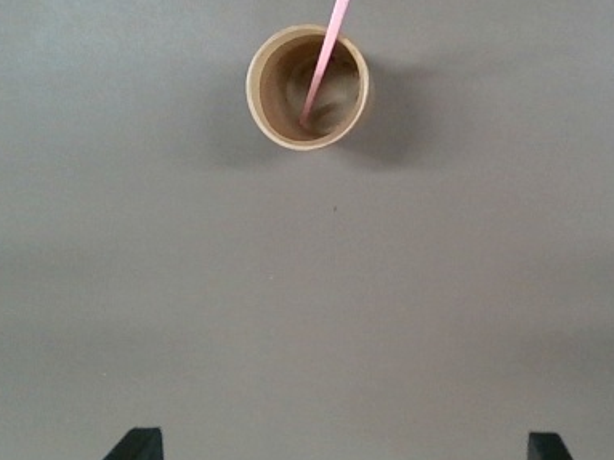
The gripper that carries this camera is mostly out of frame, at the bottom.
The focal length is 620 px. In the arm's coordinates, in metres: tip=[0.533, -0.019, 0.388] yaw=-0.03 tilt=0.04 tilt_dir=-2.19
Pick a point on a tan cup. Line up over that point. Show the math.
Tan cup: pixel (282, 64)
Spot straight below the gripper: (384, 222)
Offset right in the picture ~ -0.071 m
Offset up in the picture ~ 0.131 m
Picture right, in the arm's axes = (cos(yaw), sin(yaw)) = (cos(-0.03), sin(-0.03)) = (1.000, -0.030)
Picture up, in the arm's axes = (-sin(yaw), cos(yaw)) = (0.030, 1.000)
Move = offset right * picture right + offset up * picture up = -0.071 * (1.000, -0.030) + 0.131 * (0.030, 1.000) = (-0.067, 0.133) m
Target = tip + move = (0.533, -0.019) + (-0.067, 0.133) = (0.466, 0.114) m
Length of the move = sqrt((-0.067)**2 + 0.133**2) = 0.149 m
Already lined up (within 0.02 m)? 0.149 >= 0.02, so no
